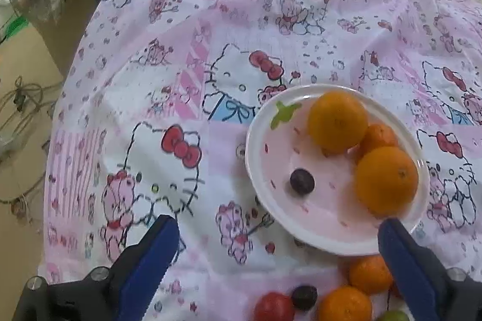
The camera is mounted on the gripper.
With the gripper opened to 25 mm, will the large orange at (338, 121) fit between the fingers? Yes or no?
No.
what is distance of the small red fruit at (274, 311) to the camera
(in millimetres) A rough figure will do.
170 mm.
